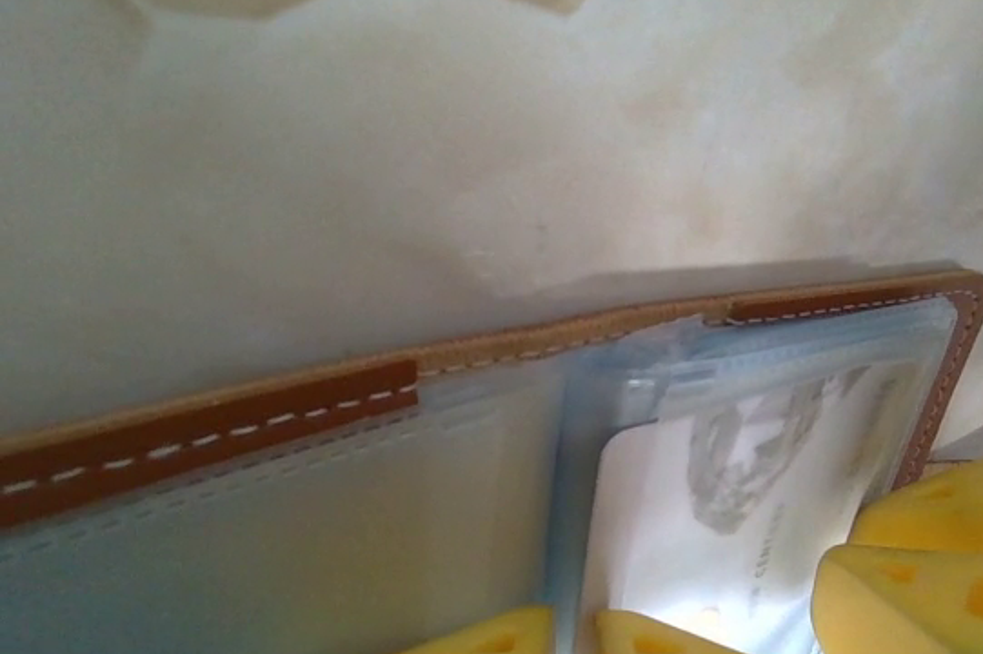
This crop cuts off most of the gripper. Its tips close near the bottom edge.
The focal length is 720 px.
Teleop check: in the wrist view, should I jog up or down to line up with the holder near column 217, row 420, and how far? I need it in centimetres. Up by 4.2 cm.
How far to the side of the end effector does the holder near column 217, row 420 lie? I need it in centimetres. Left by 3.1 cm.
